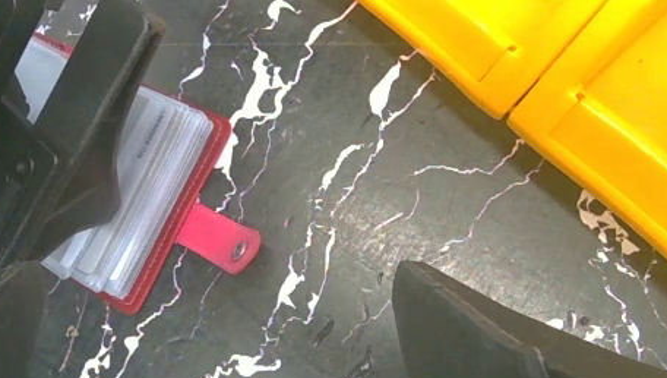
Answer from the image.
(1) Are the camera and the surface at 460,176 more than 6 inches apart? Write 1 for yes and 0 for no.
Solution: 1
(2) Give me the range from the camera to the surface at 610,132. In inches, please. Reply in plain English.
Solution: 9.5 inches, roughly.
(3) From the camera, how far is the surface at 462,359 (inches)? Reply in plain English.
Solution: 4.5 inches from the camera.
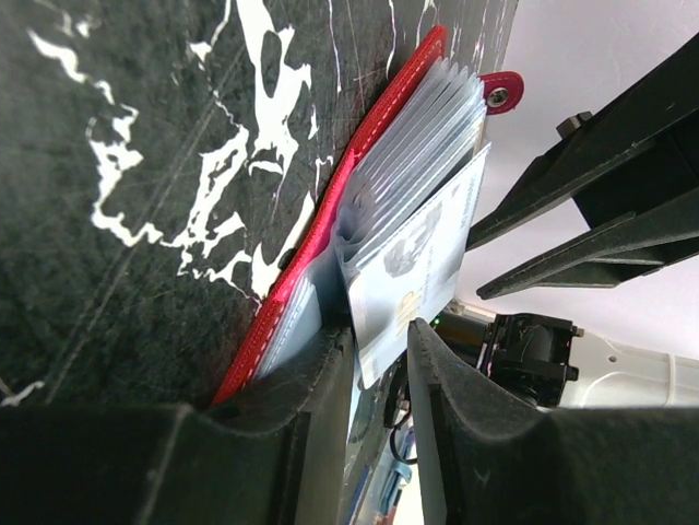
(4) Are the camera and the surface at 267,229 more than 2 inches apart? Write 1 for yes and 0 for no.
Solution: 1
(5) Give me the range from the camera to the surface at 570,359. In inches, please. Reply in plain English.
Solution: 16.5 inches, roughly.
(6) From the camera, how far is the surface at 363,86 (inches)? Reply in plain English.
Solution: 4.6 inches from the camera.
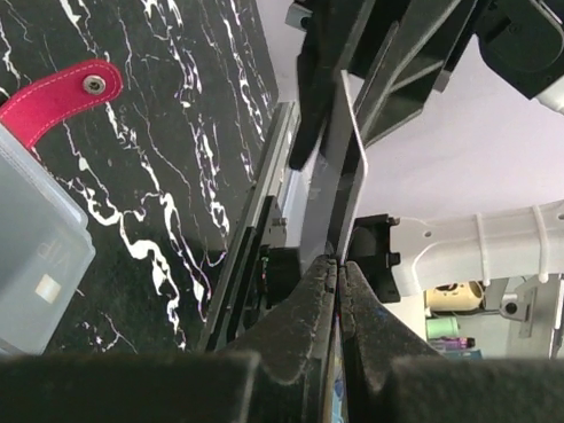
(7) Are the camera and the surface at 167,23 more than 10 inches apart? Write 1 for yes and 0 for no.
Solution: 1
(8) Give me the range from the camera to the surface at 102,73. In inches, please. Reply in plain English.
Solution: 9.3 inches, roughly.
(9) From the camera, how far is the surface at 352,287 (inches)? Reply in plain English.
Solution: 4.5 inches from the camera.
